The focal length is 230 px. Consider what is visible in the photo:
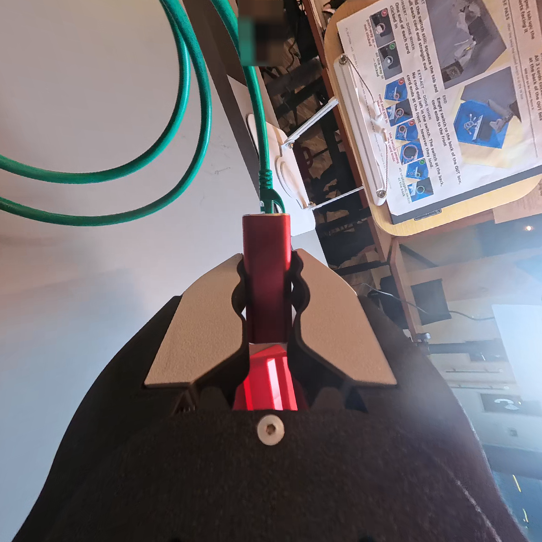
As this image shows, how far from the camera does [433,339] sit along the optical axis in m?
4.263

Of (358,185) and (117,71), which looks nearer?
(117,71)

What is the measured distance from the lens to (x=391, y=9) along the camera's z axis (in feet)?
1.001

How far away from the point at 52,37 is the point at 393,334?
0.992 feet

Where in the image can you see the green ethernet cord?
(265, 187)

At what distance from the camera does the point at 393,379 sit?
0.209ft

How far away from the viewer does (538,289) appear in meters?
2.962

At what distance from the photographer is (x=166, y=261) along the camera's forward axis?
0.682 feet

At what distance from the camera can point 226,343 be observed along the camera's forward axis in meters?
0.074

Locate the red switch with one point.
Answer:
(265, 281)

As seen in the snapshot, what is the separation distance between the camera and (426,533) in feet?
0.122

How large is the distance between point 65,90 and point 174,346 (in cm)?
22.7

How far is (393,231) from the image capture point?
36.4 cm

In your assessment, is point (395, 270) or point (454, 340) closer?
point (395, 270)

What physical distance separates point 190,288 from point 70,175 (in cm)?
9.0

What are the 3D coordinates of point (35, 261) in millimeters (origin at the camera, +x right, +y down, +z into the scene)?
(-142, -6, 137)

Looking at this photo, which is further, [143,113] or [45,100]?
[143,113]

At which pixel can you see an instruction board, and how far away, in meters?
(439, 102), 0.320 meters

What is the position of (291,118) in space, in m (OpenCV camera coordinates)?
(0.226, -1.715, 2.551)

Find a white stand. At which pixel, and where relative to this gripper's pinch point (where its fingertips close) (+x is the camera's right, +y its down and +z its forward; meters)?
[290,164], offset (0.043, -0.221, 0.345)

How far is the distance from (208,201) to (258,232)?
0.188 metres
